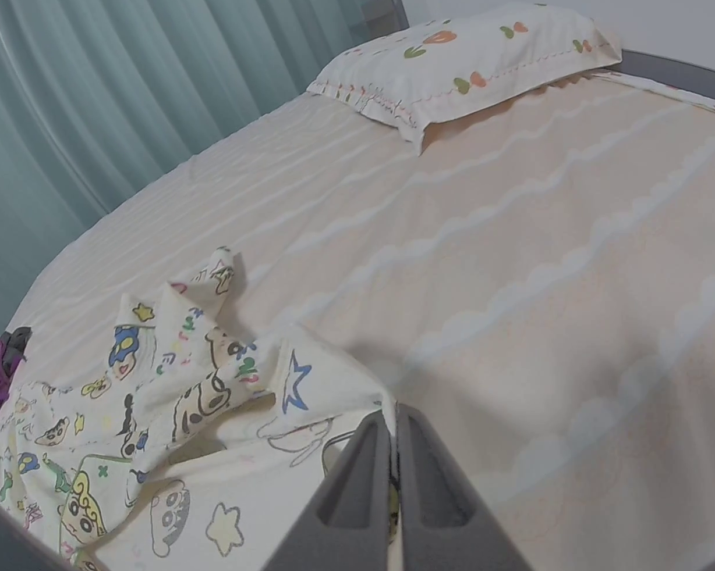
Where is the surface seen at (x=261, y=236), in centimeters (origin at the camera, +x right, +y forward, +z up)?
(-10.5, 31.8, 5.1)

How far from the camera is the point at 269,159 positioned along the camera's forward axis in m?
0.515

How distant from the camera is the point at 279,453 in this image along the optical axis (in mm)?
131

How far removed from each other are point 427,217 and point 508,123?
18.3 centimetres

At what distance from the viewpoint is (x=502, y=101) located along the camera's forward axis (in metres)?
0.327

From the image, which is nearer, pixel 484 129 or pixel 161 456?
pixel 161 456

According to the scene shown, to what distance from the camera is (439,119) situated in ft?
0.962

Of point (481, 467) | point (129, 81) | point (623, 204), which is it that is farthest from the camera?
point (129, 81)

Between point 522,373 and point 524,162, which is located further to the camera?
point 524,162

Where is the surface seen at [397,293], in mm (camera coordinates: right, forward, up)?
(25, 192, -6)

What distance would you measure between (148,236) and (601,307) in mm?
675

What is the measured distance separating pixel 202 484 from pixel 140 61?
5.206ft

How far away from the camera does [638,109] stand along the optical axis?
22.1cm

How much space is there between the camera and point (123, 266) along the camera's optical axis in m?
0.472

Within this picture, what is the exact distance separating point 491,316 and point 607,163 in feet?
0.607

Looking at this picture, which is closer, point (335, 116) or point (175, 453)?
point (175, 453)

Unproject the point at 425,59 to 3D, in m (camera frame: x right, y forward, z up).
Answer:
(0.081, 0.309, 0.283)

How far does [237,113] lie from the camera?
3.972ft

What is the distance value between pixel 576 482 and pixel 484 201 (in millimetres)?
196

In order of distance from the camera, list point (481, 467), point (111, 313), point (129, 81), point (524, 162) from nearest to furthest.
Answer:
point (481, 467), point (524, 162), point (111, 313), point (129, 81)

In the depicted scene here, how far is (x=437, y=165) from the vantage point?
28.0 cm

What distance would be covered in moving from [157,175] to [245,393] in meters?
1.582

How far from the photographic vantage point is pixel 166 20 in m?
0.863
